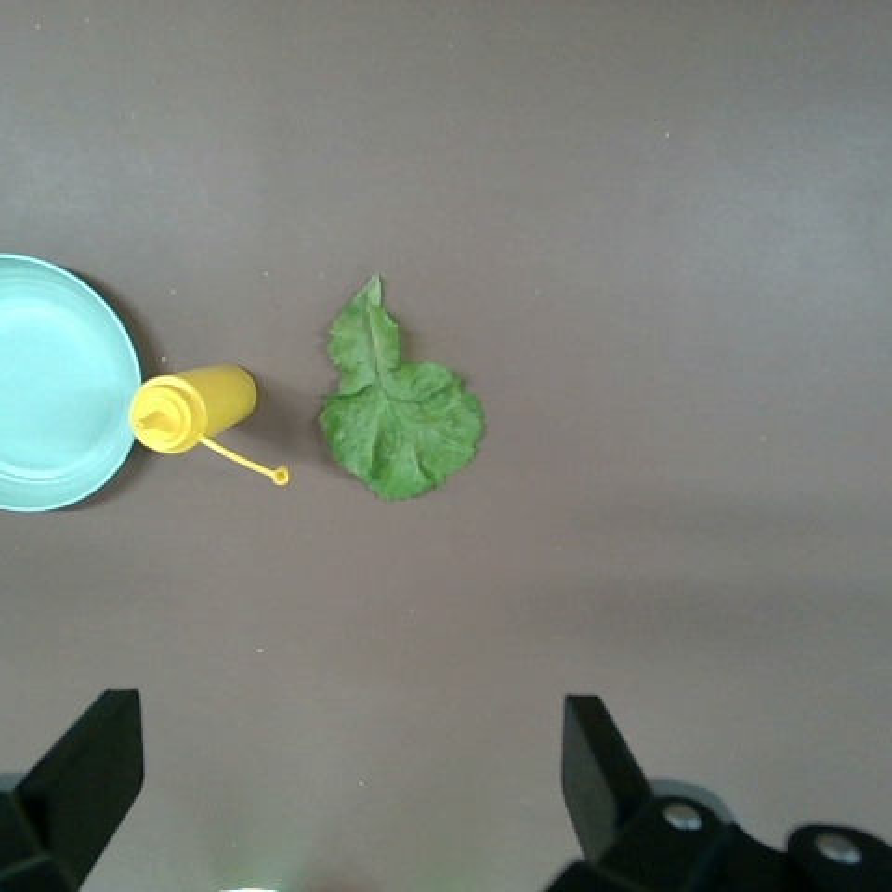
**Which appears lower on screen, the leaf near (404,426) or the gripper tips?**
the gripper tips

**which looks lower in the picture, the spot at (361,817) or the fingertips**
the spot at (361,817)

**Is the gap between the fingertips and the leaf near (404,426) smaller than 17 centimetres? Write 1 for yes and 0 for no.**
0

